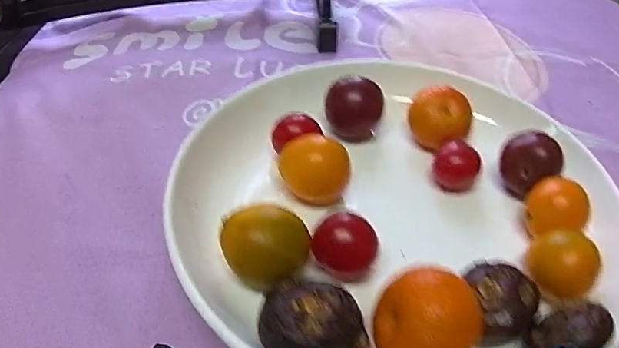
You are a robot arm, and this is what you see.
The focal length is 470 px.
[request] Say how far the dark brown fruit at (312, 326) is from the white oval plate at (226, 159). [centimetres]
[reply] Roughly 12.9 centimetres.
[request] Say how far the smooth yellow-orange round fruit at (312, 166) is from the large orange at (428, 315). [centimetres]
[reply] Roughly 10.7 centimetres.
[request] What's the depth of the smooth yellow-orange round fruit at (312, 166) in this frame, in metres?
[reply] Roughly 0.243 metres.
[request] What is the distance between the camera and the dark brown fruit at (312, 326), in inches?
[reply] Roughly 6.9 inches.
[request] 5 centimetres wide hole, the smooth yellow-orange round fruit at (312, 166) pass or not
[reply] Yep.
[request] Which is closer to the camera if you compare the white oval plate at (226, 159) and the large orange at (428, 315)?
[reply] The large orange.
